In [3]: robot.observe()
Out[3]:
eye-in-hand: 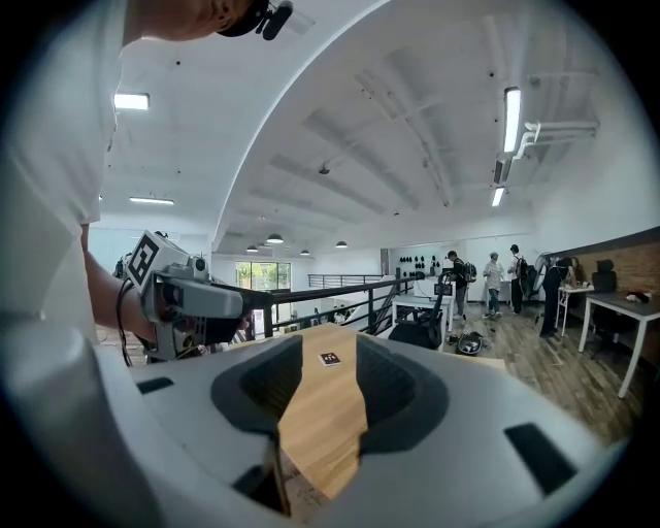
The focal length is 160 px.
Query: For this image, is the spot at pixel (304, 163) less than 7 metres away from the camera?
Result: yep
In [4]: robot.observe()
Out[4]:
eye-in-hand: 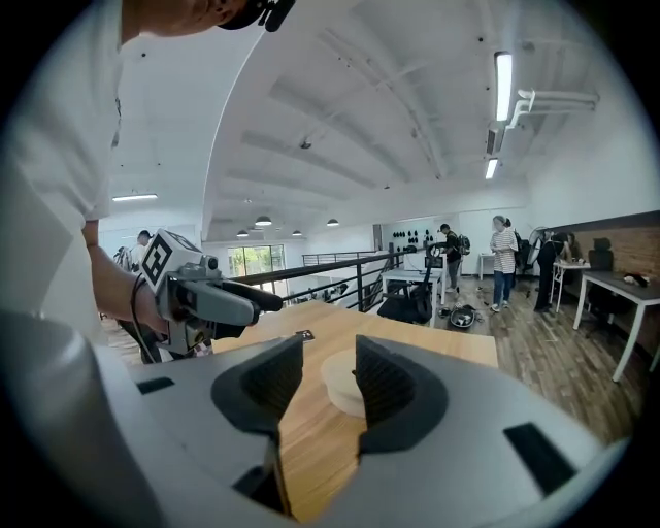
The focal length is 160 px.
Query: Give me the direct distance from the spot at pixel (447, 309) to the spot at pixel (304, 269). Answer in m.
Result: ~2.35 metres
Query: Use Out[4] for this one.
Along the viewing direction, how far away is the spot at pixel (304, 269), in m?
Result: About 1.36 metres.
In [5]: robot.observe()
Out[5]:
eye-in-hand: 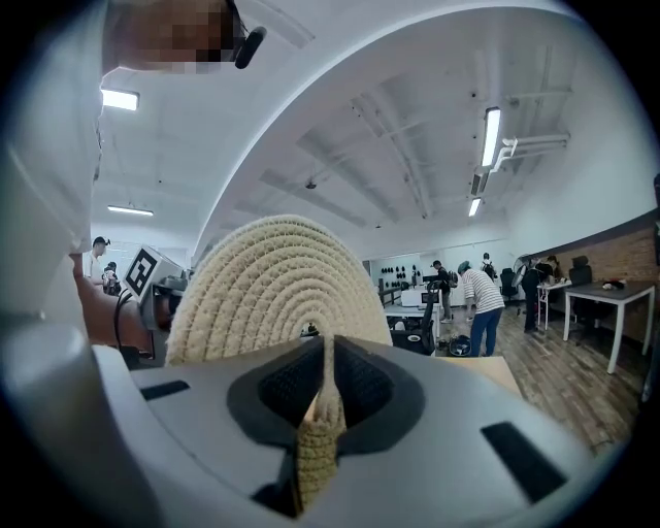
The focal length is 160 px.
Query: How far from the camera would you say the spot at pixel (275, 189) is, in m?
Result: Depth: 3.60 metres.
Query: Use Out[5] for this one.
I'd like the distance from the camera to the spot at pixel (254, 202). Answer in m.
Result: It's 4.12 metres away.
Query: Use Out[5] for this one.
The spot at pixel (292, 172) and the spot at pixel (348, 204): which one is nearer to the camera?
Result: The spot at pixel (292, 172) is closest.
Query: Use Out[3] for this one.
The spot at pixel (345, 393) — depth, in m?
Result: Approximately 0.45 metres.
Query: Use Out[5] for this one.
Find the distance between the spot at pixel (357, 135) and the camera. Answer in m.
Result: The depth is 2.15 metres.
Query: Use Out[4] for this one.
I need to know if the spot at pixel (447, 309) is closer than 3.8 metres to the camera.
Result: yep
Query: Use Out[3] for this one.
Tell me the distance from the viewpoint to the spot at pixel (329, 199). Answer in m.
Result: Approximately 5.01 metres.
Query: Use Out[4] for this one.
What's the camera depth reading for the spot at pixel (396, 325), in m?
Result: That's 0.72 metres.
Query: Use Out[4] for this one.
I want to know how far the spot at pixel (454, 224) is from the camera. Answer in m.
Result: The depth is 4.51 metres.
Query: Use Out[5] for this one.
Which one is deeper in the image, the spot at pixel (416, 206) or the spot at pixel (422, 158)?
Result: The spot at pixel (416, 206) is further.
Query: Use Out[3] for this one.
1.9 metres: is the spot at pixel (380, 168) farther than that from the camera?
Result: yep
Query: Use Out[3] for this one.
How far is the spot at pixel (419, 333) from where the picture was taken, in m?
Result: Close to 1.47 metres.
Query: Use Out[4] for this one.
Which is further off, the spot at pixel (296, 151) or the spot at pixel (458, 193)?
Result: The spot at pixel (458, 193), by depth.
